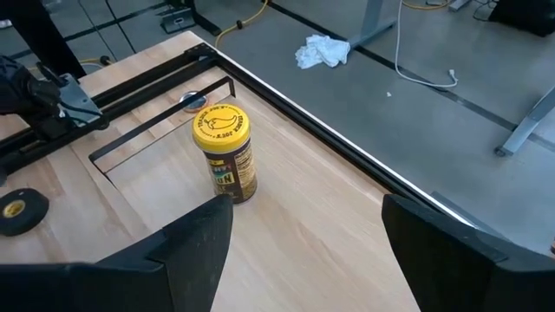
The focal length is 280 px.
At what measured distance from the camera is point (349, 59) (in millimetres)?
2058

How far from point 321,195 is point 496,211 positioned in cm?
128.3

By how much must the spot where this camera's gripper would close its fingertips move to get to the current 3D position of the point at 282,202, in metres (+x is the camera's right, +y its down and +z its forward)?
(-0.012, 0.058, 0.368)

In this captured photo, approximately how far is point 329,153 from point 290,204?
0.132 meters

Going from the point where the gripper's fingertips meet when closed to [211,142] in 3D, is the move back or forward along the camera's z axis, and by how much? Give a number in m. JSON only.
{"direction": "forward", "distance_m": 0.118}

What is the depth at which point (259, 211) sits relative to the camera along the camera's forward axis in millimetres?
468

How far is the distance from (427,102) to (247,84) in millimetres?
1513

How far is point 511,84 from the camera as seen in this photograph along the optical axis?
1.878 m

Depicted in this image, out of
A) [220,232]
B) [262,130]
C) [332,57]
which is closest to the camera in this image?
[220,232]

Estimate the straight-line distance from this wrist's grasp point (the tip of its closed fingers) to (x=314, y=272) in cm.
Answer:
33.7

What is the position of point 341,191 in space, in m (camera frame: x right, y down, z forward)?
(0.101, 0.059, 0.491)

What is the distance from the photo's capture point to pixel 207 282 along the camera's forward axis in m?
0.081

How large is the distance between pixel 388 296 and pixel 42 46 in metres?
0.988

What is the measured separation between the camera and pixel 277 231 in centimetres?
44.6

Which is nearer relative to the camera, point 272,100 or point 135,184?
point 135,184

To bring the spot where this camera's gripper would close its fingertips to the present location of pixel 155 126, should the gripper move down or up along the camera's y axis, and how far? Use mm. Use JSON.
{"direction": "up", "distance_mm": 83}

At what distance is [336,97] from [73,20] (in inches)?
98.42

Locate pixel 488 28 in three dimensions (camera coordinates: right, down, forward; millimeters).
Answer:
(1707, -1073, 2309)

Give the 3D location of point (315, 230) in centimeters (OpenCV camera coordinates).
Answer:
(5.1, 11.8, 44.7)

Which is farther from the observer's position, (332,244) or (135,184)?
(135,184)

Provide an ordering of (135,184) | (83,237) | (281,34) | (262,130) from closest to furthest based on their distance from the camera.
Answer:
(83,237)
(135,184)
(262,130)
(281,34)

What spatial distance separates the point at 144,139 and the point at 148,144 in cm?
1.9

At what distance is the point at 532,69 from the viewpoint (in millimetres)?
1970

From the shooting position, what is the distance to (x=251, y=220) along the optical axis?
457mm

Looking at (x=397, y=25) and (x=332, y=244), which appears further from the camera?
(x=397, y=25)

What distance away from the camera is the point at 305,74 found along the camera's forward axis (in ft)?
6.425

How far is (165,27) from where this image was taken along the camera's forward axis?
2.389 metres
